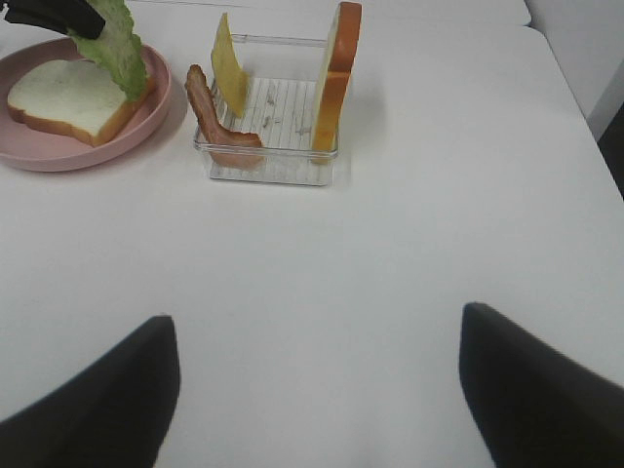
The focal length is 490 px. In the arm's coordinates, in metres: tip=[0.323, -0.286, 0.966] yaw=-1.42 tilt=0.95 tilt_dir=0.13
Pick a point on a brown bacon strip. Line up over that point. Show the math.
Brown bacon strip: at (198, 92)
Going straight down, the gripper lands at: (292, 467)
Offset right in the picture ≈ -0.090 m
Offset up in the picture ≈ 0.295 m
Picture right, in the arm's axes = (cos(yaw), sin(yaw)) = (cos(-1.42), sin(-1.42)) = (0.150, -0.989)
Picture up, in the arm's axes = (-sin(yaw), cos(yaw)) = (0.989, 0.150)
Move = offset right * picture right + offset up * picture up = -0.090 * (0.150, -0.989) + 0.295 * (0.989, 0.150) = (0.278, 0.133) m
Target = tip + move = (0.323, -0.286) + (0.278, 0.133) = (0.601, -0.153) m
Length of the move = sqrt(0.278^2 + 0.133^2) = 0.308 m
Lined up to begin with (within 0.02 m)? 0.308 >= 0.02, so no
